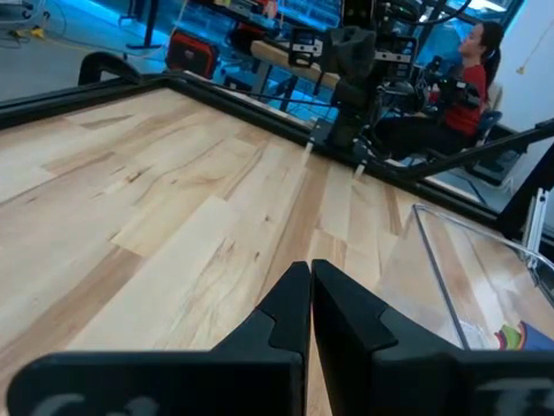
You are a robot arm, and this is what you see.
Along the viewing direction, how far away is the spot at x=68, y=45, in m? 3.593
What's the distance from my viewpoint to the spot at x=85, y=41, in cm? 377.7
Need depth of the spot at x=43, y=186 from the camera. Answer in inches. 13.7
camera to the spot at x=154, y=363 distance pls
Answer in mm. 35
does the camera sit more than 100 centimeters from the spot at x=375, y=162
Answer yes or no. No
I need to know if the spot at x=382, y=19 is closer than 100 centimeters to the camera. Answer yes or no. Yes
